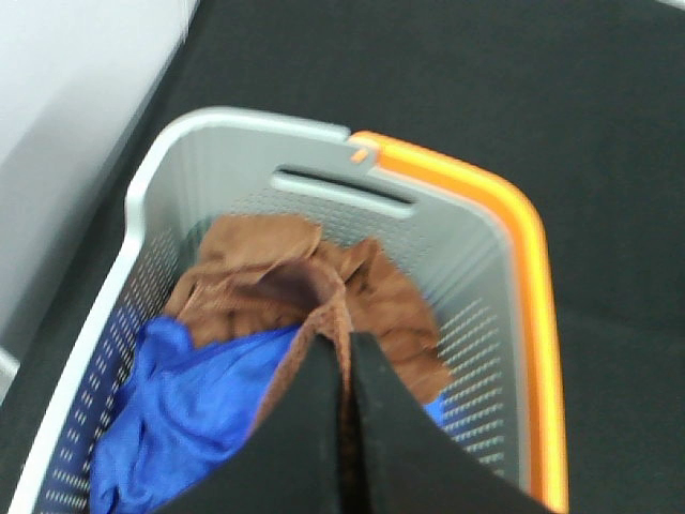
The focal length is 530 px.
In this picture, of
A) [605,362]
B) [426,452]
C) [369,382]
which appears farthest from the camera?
[605,362]

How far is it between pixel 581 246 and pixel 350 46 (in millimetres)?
372

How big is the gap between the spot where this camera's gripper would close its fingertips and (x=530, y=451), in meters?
0.228

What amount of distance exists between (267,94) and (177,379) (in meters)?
0.361

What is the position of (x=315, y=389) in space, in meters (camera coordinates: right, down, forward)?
(-0.004, 0.027, 0.091)

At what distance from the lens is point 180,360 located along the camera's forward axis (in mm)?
381

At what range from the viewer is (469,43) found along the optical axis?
726mm

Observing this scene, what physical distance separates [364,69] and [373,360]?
60.9 cm

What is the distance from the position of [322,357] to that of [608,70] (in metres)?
0.803

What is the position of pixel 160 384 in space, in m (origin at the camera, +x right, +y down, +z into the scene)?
(-0.124, 0.104, 0.364)

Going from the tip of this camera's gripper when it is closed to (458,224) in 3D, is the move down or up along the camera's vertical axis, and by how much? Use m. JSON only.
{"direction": "up", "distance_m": 0.039}

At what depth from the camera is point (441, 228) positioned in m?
0.419

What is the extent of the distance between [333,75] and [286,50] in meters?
0.066

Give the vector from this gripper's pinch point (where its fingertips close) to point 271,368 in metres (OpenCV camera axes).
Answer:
(-0.053, 0.071, 0.282)

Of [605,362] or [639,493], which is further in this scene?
[605,362]

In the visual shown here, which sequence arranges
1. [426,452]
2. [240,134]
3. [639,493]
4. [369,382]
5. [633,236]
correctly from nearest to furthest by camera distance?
[426,452]
[369,382]
[240,134]
[639,493]
[633,236]

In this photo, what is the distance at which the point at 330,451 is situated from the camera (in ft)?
0.239

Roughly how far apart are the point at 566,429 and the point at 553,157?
1.064 ft

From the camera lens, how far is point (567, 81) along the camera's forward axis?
730 mm

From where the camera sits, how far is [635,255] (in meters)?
0.615

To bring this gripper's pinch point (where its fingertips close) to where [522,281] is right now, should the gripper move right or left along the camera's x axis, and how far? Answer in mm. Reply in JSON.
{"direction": "right", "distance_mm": 122}

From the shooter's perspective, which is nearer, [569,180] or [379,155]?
[379,155]

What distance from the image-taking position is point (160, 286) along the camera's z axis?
41.0 cm

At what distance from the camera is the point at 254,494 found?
0.062 meters

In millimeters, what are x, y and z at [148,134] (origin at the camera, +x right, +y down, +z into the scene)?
(-202, -104, 558)

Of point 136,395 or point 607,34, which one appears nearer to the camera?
point 136,395

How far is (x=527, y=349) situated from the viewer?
1.082ft
